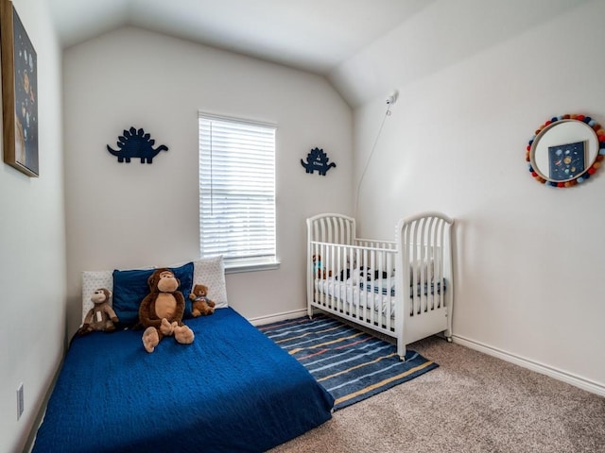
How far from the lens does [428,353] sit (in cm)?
239

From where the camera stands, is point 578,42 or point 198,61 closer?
point 578,42

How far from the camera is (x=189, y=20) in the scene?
2418 millimetres

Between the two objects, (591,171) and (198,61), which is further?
(198,61)

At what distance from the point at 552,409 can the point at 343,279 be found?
1.62m

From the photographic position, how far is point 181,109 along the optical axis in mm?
2654

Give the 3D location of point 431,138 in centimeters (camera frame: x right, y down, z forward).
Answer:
(115, -79, 279)

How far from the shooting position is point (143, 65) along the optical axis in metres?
2.51

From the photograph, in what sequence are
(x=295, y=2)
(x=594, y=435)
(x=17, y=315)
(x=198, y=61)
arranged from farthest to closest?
(x=198, y=61)
(x=295, y=2)
(x=594, y=435)
(x=17, y=315)

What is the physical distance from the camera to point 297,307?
10.8ft

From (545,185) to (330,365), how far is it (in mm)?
1894

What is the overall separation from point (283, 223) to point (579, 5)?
262 cm

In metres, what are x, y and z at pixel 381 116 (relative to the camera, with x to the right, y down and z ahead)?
(0.83, -1.16, 3.28)

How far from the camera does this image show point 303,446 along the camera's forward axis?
144 centimetres

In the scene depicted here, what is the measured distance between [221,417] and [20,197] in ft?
3.98

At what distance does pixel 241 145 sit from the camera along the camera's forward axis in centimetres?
293

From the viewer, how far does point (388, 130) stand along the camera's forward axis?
3207 mm

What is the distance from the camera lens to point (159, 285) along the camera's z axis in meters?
2.15

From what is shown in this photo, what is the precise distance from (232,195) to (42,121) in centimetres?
149

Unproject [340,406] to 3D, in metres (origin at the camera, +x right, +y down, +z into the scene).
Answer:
(0.21, 1.00, 1.74)

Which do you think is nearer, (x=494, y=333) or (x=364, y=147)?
(x=494, y=333)

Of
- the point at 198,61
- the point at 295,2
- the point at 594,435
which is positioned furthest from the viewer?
the point at 198,61

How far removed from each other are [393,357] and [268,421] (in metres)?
1.23
